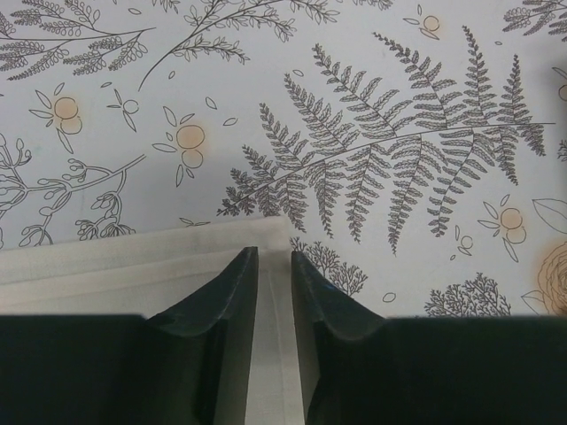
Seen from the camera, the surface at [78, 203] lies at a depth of 15.6 centimetres.
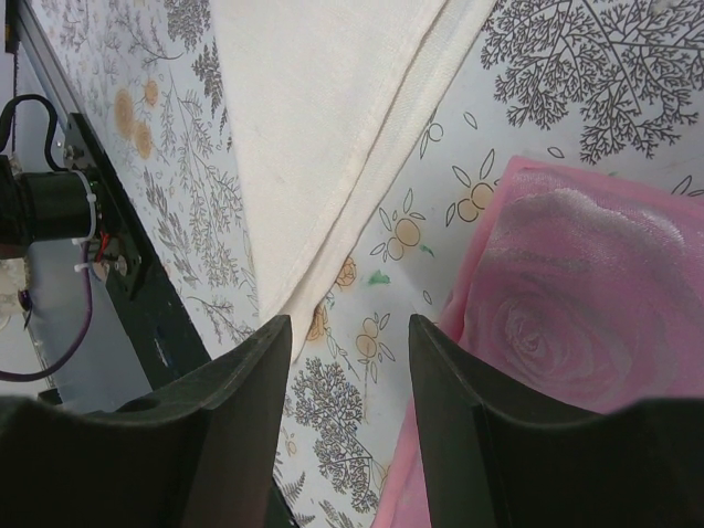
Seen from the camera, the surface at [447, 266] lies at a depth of 17.3 centimetres.
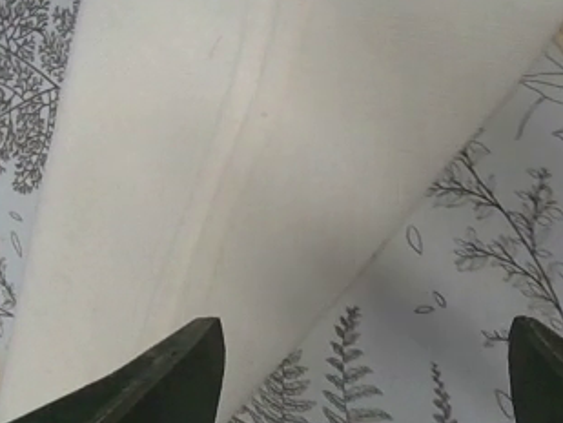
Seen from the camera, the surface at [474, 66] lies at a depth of 18.8 centimetres.
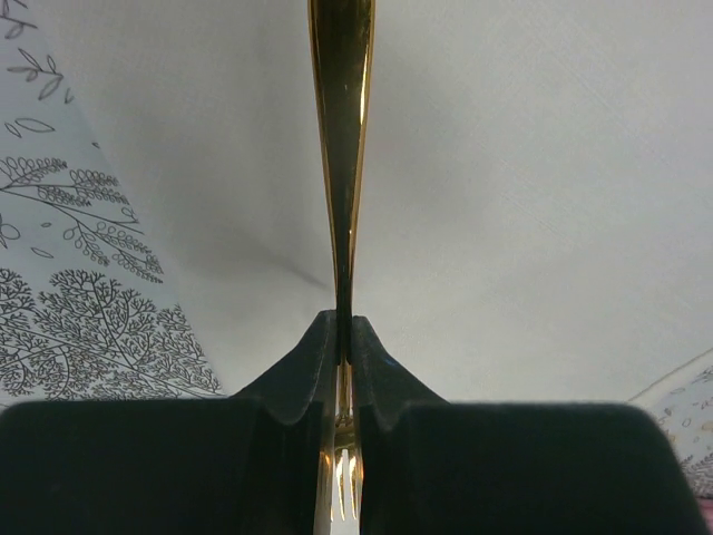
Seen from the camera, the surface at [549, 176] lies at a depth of 14.3 centimetres.
